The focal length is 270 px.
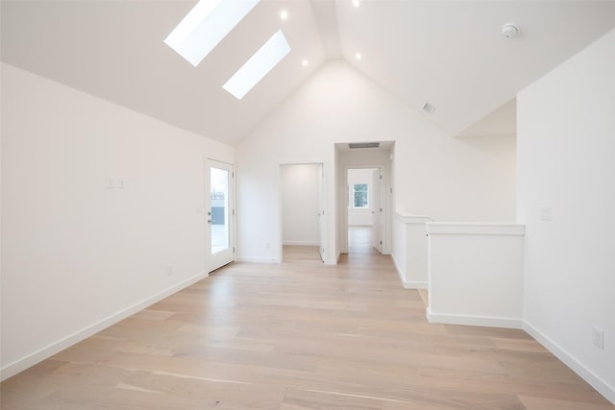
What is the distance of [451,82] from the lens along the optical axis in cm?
331

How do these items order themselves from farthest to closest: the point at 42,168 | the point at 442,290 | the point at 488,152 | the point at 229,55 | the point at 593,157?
the point at 488,152
the point at 229,55
the point at 442,290
the point at 42,168
the point at 593,157

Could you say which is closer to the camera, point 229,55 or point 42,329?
point 42,329

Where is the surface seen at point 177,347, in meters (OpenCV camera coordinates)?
(-1.13, 1.24, 2.35)

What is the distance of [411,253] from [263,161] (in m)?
3.26

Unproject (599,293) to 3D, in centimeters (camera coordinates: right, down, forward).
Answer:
(194, 59, 179)

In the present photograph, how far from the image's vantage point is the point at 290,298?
138 inches

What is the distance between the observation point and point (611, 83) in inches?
66.9

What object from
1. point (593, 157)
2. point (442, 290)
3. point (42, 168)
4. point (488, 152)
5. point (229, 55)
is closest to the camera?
point (593, 157)

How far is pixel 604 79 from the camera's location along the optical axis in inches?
68.8

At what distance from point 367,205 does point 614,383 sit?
10242 millimetres

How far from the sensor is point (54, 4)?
1.90 m

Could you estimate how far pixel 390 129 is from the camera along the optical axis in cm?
505

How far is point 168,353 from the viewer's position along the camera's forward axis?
2242 millimetres

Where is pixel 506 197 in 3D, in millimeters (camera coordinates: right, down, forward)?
(3499, -135, 4727)

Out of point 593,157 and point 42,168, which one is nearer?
point 593,157

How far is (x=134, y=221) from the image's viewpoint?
3.09 m

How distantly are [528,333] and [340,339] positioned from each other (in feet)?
5.80

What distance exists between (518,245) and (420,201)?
7.83 feet

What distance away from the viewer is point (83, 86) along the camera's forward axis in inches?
98.0

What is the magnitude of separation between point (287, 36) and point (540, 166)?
3533 millimetres

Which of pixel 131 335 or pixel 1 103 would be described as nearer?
pixel 1 103

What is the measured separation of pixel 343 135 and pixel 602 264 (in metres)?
4.02
